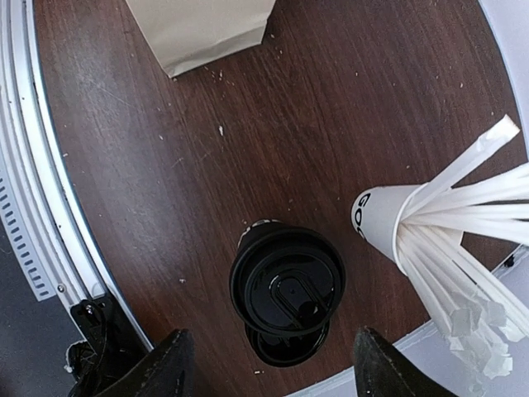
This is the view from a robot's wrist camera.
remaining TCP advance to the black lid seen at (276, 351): 118 mm
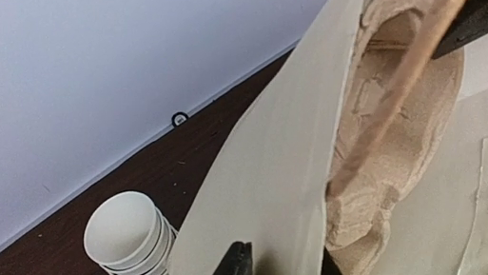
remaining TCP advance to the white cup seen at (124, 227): 142 mm
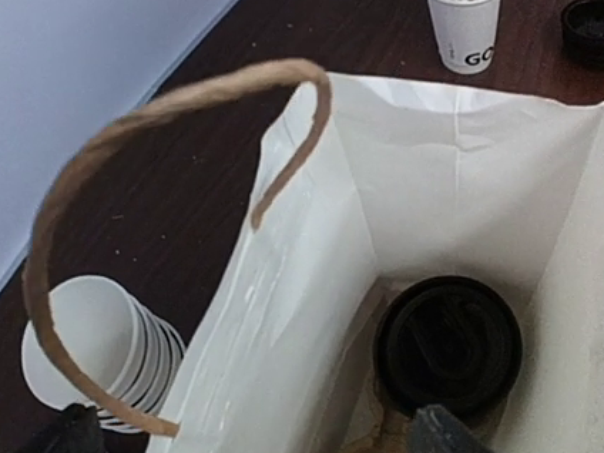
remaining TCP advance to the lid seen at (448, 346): 121 mm
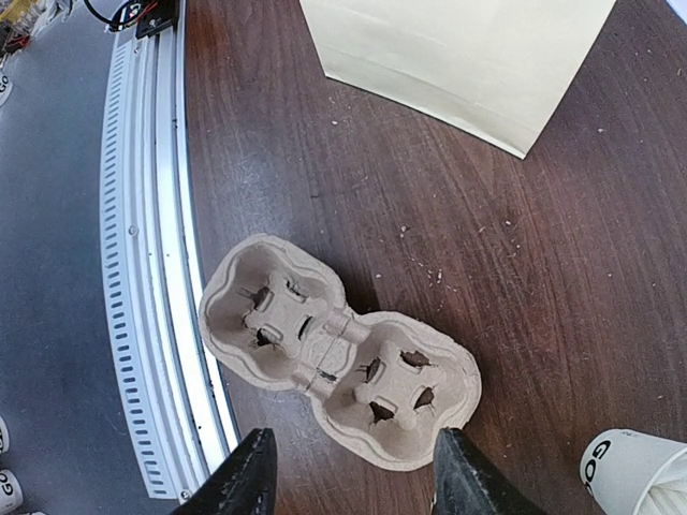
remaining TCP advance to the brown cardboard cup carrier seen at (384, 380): 152 mm
